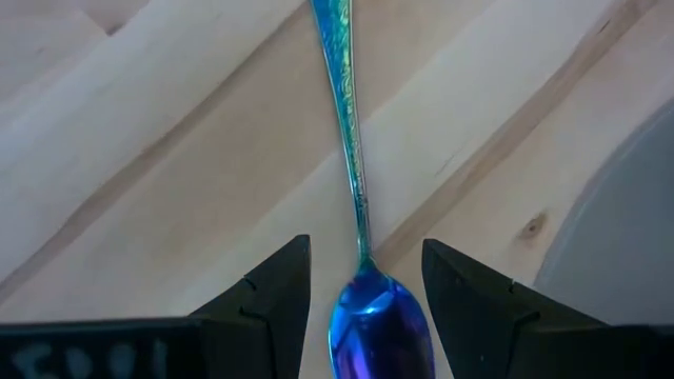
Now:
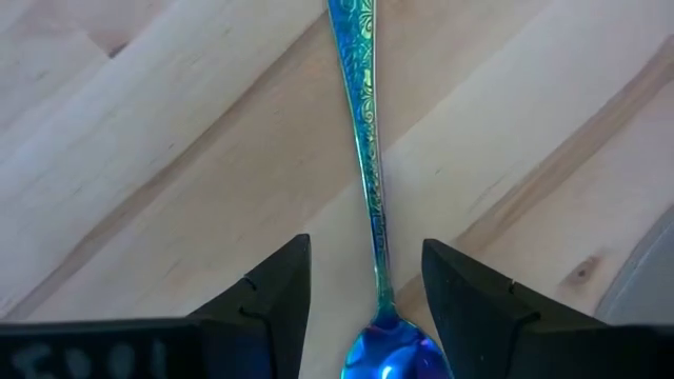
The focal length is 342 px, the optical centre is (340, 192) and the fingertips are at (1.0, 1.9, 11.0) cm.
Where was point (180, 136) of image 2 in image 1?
[174, 110]
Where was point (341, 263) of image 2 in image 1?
[324, 224]
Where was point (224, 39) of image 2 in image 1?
[216, 22]
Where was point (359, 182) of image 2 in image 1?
[341, 150]
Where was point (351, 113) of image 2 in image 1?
[332, 88]
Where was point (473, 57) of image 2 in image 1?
[434, 41]
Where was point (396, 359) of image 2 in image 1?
[378, 302]
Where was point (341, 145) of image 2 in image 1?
[322, 118]
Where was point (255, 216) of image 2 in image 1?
[244, 185]
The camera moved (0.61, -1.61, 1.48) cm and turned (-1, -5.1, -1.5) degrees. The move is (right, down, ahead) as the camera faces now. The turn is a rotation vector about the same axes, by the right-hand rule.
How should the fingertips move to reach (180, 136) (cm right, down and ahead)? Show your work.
Match in image 1: (174, 110)
Lens distortion: small
Without the rotation = (174, 110) rotated by (1, 5.1, 1.5) degrees = (212, 103)
Disparity in y = 103 - 136 = -33 px
Pixels from centre = 103 - 192 = -89 px
Depth = (focal length * move down - pixels from centre * move ahead) / disparity = (342 * (-1.61) - (-89) * 1.48) / (-33) = (-550.62 - (-131.72)) / (-33) = -418.9 / (-33) = 12.7 cm
Right of the camera = (x - centre x) * depth / focal length = (180 - 340) * 12.7 / 342 = -5.9 cm
Down from the camera = (y - centre y) * depth / focal length = (136 - 192) * 12.7 / 342 = -2.1 cm
From the fingertips = (right, down, depth) - fingertips = (-5.9, -2.1, 12.7) - (1.0, 1.9, 11.0) = (-6.9, -4.0, 1.7) cm
If I closed now, would that point be between the fingertips? no
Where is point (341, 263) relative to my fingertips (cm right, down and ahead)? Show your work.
Match in image 1: (324, 224)
Lens distortion: small
Without the rotation = (324, 224) rotated by (1, 5.1, 1.5) degrees = (354, 218)
Disparity in y = 218 - 263 = -45 px
Pixels from centre = 218 - 192 = 26 px
Depth = (focal length * move down - pixels from centre * move ahead) / disparity = (342 * (-1.61) - 26 * 1.48) / (-45) = (-550.62 - 38.48) / (-45) = -589.1 / (-45) = 13.1 cm
Right of the camera = (x - centre x) * depth / focal length = (341 - 340) * 13.1 / 342 = 0.0 cm
Down from the camera = (y - centre y) * depth / focal length = (263 - 192) * 13.1 / 342 = 2.7 cm
From the fingertips = (right, down, depth) - fingertips = (0.0, 2.7, 13.1) - (1.0, 1.9, 11.0) = (-1.0, 0.8, 2.1) cm
If I closed now, would that point be between the fingertips? no
